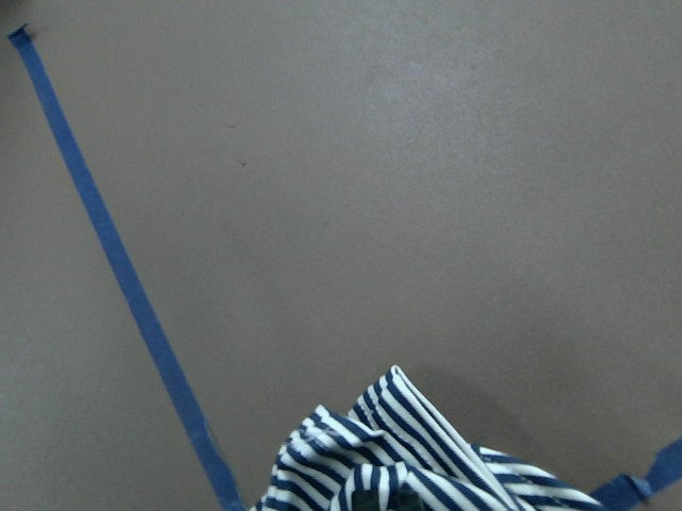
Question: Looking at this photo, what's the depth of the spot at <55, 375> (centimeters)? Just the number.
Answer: 22.5

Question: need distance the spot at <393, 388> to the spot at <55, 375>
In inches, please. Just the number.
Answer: 6.2

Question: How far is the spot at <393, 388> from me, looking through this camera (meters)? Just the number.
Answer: 0.172

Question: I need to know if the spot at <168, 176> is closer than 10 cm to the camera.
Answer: No.

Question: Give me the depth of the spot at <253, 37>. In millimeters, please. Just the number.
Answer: 242

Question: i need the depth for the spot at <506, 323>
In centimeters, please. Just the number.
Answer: 18.2

